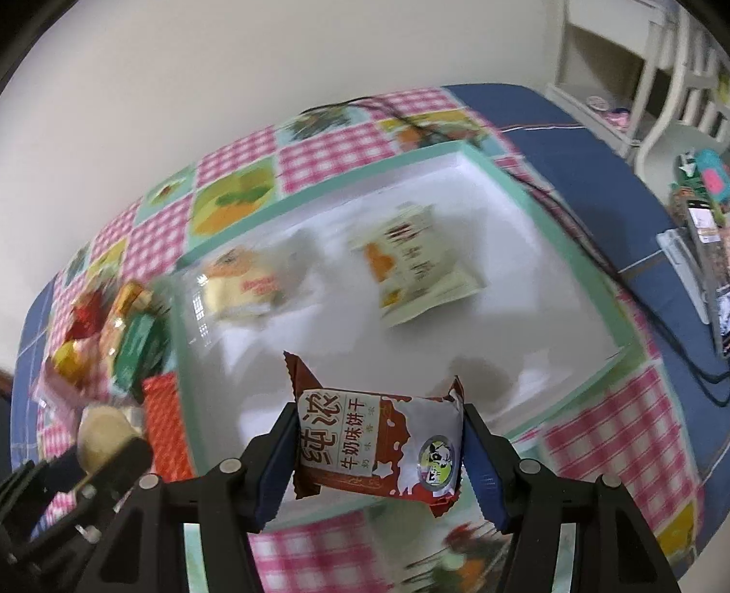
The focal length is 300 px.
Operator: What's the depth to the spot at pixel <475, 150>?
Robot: Roughly 242 millimeters.
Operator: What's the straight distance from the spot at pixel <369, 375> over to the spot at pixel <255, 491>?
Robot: It's about 127 millimeters.
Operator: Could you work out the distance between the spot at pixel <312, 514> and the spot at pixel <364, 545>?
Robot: Around 38 millimeters, point to point.
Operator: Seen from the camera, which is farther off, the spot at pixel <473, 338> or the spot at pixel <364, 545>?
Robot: The spot at pixel <473, 338>.
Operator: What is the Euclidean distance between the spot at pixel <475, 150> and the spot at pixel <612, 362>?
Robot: Around 213 millimeters.
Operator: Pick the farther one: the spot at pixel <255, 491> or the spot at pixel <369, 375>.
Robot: The spot at pixel <369, 375>.
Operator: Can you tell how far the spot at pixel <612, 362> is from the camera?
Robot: It's roughly 139 millimeters from the lens.
